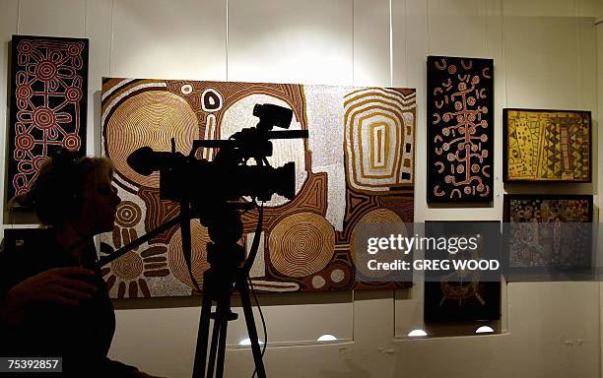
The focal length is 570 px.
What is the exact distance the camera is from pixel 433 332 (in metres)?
2.18

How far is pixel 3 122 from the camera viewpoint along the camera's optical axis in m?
1.89

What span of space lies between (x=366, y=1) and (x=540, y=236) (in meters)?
1.15

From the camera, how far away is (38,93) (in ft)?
6.18

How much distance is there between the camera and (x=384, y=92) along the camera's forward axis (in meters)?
2.12

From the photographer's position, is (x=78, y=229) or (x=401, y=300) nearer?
(x=78, y=229)

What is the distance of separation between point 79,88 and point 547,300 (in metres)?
1.94

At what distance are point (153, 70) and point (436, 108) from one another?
1060 millimetres

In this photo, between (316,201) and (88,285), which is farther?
(316,201)

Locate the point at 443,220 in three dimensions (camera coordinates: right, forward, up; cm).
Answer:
(55, 218, -12)

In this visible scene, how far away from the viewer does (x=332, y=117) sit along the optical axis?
81.4 inches

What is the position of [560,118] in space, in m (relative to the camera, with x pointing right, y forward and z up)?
(1.04, 2.29, 0.28)

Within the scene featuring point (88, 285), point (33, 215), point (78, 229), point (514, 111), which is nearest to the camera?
point (88, 285)

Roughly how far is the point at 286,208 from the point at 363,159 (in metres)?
0.34

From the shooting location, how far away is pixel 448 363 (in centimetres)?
220

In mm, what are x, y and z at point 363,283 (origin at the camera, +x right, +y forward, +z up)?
(228, 2100, -349)

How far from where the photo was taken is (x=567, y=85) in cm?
232

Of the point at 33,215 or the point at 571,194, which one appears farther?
the point at 571,194

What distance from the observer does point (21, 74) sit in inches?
73.9

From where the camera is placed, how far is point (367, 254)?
82.7 inches

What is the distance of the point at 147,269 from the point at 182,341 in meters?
0.28

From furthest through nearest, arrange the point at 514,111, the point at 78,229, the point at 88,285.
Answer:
the point at 514,111
the point at 78,229
the point at 88,285

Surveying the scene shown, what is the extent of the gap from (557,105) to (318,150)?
1.03m
